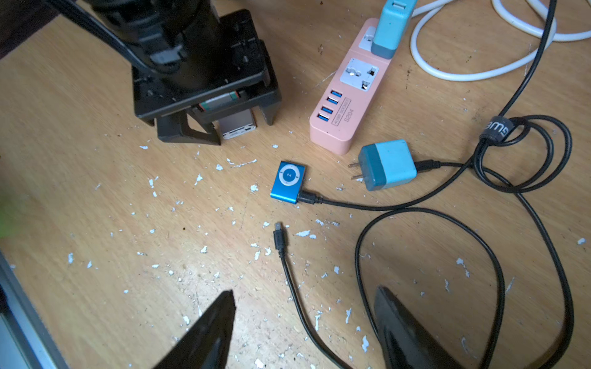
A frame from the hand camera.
1. If the camera swivels sideways, in which direction, left or right, is the plug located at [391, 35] lost before it is ever centred?
left
2. Which way does the plug travel if it's shoved inward, toward the photo's middle, right or left?
left
3. If the pink power strip were moved to the opposite side of the gripper, would it then be to the right of the gripper from the camera's view?
no
4. A caption banner slides in from one edge of the photo. From which edge, top or bottom, must it come to cover the pink power strip before the plug?
bottom
